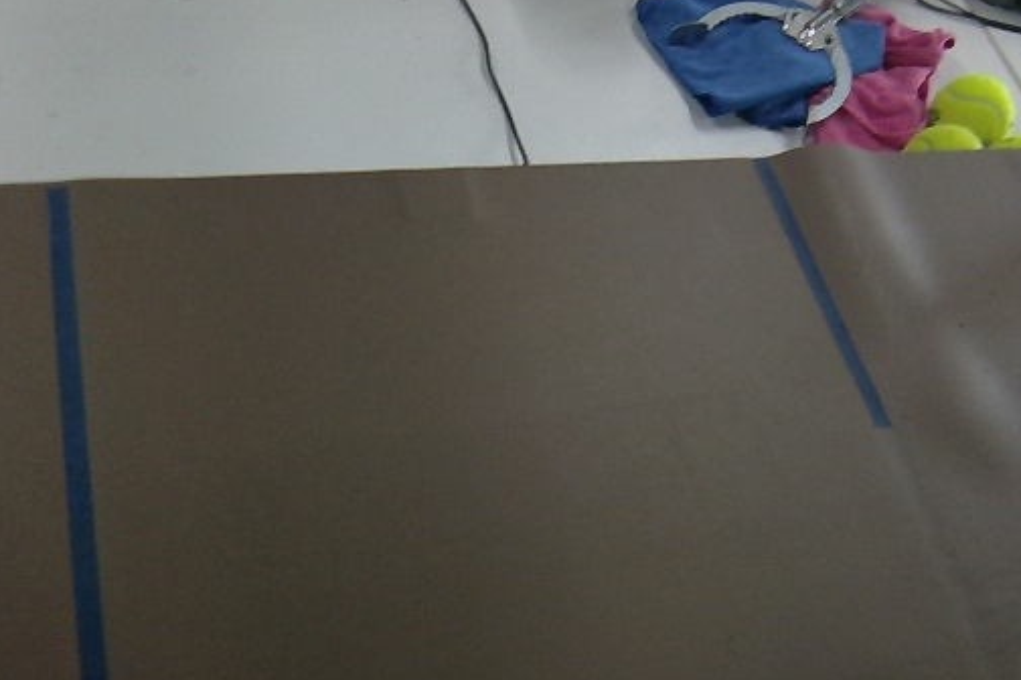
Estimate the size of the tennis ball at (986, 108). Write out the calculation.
Physical span ≈ 6.3 cm
Edge pixels: (941, 89), (1014, 121)
Span in the image = √((1014 - 941)² + (121 - 89)²) = 80 px
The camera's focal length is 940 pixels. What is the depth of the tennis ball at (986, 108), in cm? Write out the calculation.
Depth = focal length · physical span / span in the image = 940 · 6.3 / 80 = 74.0 cm
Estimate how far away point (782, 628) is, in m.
0.44
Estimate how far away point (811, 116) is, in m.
0.75
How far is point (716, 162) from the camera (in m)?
0.57
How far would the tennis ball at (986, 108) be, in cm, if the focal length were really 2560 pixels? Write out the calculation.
Depth = focal length · physical span / span in the image = 2560 · 6.3 / 80 = 201.6 cm
